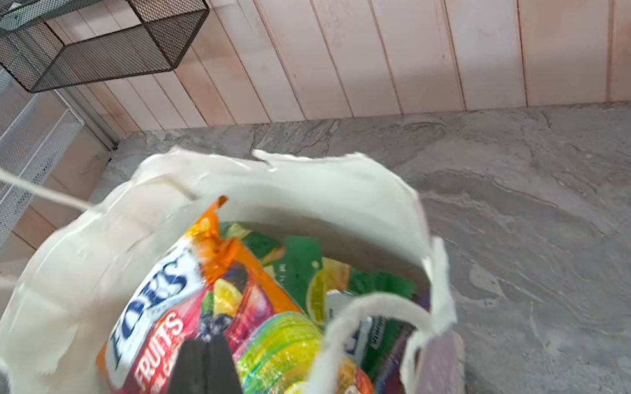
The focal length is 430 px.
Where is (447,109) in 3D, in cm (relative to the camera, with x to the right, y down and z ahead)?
(16.8, -11.4, 62.9)

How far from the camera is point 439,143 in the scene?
60.8 centimetres

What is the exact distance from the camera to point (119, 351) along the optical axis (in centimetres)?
20.1

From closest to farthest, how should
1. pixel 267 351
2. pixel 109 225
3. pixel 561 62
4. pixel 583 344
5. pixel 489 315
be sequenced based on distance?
pixel 267 351 < pixel 109 225 < pixel 583 344 < pixel 489 315 < pixel 561 62

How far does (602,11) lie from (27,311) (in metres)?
0.562

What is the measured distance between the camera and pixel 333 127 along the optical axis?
2.242ft

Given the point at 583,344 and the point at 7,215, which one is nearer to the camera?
the point at 583,344

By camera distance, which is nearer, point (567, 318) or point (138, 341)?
point (138, 341)

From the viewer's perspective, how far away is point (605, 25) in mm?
499

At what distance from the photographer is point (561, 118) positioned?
0.576 meters

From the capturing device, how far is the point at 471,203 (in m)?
0.552

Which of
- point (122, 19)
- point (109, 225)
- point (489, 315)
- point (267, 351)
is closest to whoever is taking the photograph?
point (267, 351)

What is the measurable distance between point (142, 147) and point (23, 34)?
0.319m

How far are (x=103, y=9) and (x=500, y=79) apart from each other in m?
0.576

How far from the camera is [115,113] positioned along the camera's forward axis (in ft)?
2.743

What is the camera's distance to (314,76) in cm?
63.6

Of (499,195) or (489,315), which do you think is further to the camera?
(499,195)

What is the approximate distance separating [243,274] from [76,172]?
79.1cm

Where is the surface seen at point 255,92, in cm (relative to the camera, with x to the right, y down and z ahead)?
(-10.1, -16.1, 69.1)

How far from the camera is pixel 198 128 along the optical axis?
802 mm

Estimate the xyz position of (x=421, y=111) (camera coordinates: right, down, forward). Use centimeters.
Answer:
(13.8, -11.5, 64.2)

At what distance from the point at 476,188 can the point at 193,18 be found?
38.9cm

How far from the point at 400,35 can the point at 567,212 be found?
9.57 inches
